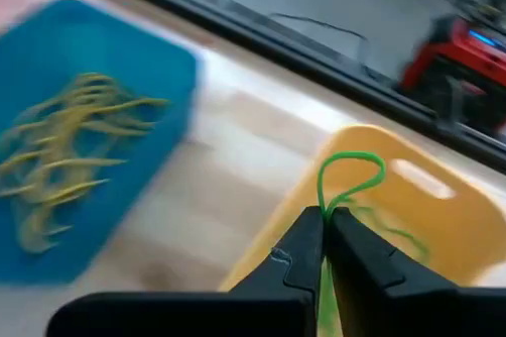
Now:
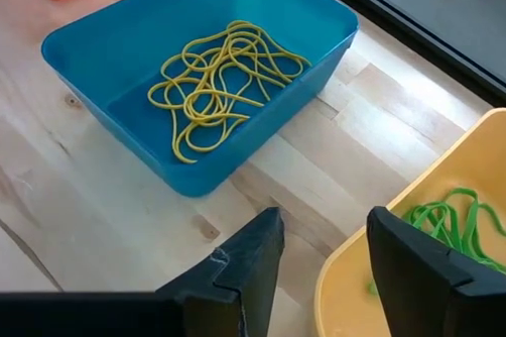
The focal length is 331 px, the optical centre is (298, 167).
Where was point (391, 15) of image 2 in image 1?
[249, 36]
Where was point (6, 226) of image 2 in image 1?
out of view
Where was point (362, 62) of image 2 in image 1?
[229, 89]
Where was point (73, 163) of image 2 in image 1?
out of view
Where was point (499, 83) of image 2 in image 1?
[362, 83]
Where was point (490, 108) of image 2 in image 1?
[360, 108]
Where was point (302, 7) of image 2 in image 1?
[144, 52]
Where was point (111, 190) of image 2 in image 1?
out of view
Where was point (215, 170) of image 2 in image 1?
[68, 259]
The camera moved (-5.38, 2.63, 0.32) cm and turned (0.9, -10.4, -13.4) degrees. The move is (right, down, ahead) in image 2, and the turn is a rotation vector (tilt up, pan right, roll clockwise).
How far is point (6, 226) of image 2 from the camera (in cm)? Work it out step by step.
In image 1: out of view, so can't triangulate
Depth by eye ~ 20.2 cm
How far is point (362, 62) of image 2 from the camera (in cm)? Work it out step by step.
In image 1: (229, 89)
Lens distortion: small
Corrected for the turn = (229, 89) rotated by (-0.9, 10.4, 13.4) degrees = (308, 89)
Shift in x = 308 - 362 = -54 px
Pixels from centre = 308 - 298 = 10 px
Depth = (focal length * move right - pixels from centre * move ahead) / shift = (331 * (-5.38) - 10 * 0.32) / (-54) = (-1780.78 - 3.2) / (-54) = -1783.98 / (-54) = 33.0 cm
